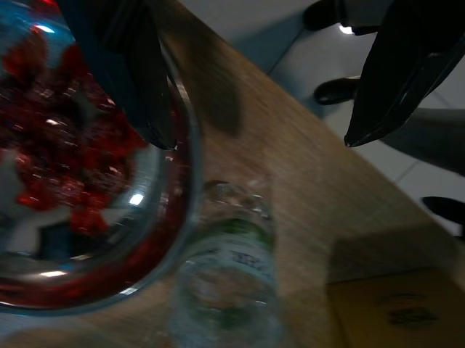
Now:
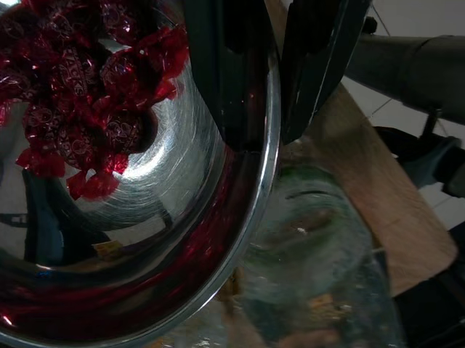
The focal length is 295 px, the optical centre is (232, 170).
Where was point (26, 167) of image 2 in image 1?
out of view
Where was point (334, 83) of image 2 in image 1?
on the gripper
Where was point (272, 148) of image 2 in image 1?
moved
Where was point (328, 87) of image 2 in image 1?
on the gripper
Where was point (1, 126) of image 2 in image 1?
out of view
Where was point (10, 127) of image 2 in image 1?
out of view
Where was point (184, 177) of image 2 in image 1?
moved
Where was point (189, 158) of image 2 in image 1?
moved
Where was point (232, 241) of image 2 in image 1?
on the gripper
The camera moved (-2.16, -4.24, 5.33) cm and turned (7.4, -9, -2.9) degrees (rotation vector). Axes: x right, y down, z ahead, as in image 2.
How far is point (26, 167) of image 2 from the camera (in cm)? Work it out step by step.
Match in image 1: out of view, so can't triangulate
Depth ~ 16.0 cm
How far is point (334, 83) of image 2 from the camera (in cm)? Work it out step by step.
Match in image 1: it moves with the camera, so can't triangulate
Depth ~ 7.3 cm
